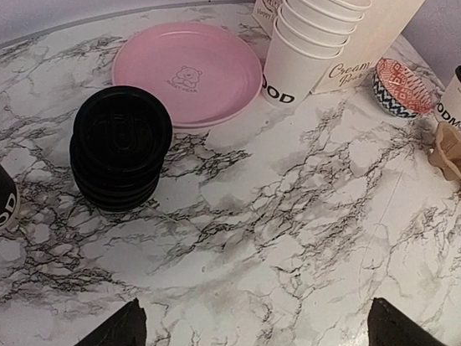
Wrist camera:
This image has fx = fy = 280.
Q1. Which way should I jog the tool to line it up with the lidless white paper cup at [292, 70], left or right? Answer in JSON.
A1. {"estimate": "right"}

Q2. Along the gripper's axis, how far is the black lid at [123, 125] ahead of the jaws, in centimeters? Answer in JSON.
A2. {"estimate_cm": 17.5}

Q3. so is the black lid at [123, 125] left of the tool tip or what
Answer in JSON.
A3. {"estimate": true}

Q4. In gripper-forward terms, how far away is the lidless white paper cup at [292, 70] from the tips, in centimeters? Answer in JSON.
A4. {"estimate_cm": 27.8}

